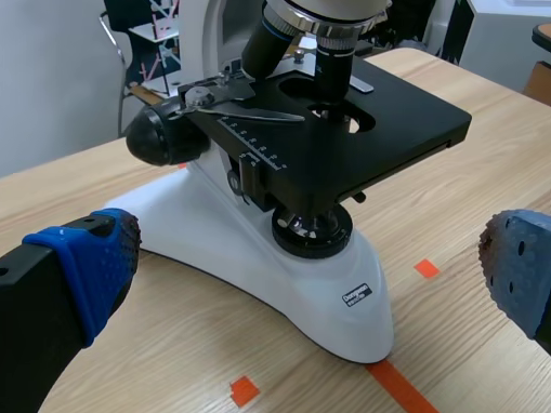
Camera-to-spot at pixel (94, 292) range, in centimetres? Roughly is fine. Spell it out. Nine centimetres.
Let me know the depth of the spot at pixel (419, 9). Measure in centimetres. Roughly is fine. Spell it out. Two hundred forty-nine centimetres.
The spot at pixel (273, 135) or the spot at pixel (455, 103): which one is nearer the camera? The spot at pixel (273, 135).
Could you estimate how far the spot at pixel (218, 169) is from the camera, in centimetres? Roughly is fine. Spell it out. Thirty-six centimetres.
